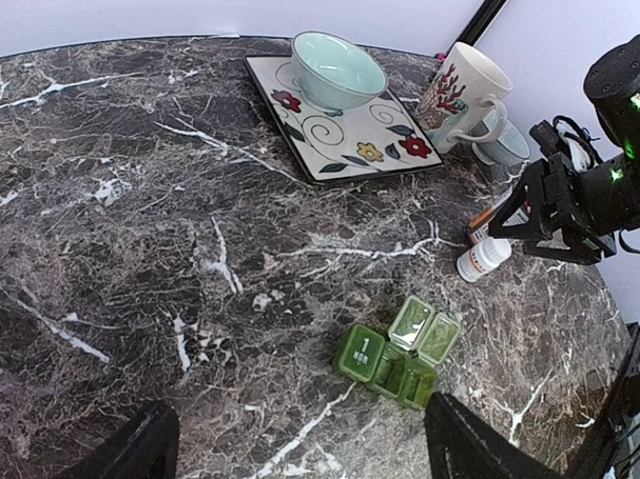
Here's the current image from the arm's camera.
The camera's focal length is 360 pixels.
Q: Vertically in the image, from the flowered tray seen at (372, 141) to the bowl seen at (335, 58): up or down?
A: up
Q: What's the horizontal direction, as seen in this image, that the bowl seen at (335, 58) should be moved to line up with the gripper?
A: left
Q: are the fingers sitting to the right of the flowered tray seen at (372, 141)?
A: no
